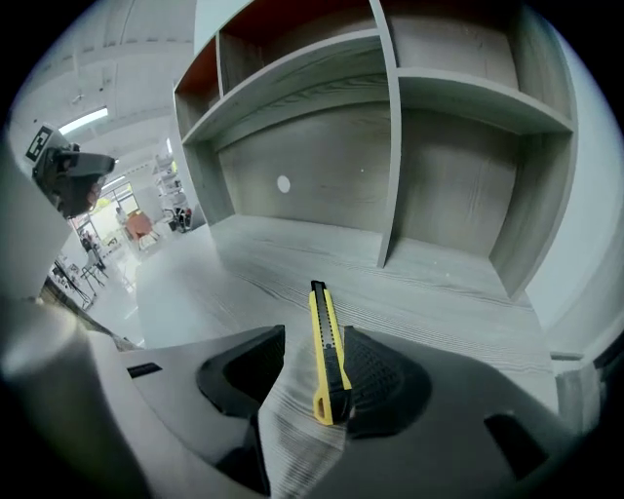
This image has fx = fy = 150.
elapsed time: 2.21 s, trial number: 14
Pixel (182, 271) is how far from pixel (274, 287) in centimetres? Roughly is fine.
Answer:
27 centimetres
How far away does pixel (274, 287) sit from the point where this was shot in centimetres? Roughly is fine.
Answer:
23 centimetres
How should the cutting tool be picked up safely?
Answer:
Grip it by the handle with the blade fully retracted, keeping clear of the blade end.
If you measured straight from pixel (184, 196) to pixel (201, 205) with a ruler, what would you get in centimetres? Roughly is fine.
Answer:
398 centimetres
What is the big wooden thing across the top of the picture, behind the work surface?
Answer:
An open shelving unit
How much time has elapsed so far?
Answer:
2.21 s
Please estimate how far the yellow utility knife at pixel (328, 351) lies from pixel (391, 197). Measure in centimetres. Roughly is fine.
Answer:
20 centimetres
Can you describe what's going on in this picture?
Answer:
A gripper with dark fingers is positioned around a yellow and black tool on a pale wood-grain desk. Behind it stands an open shelving unit with several compartments. On the left, a bright room with ceiling lights and some furniture stretches into the background.
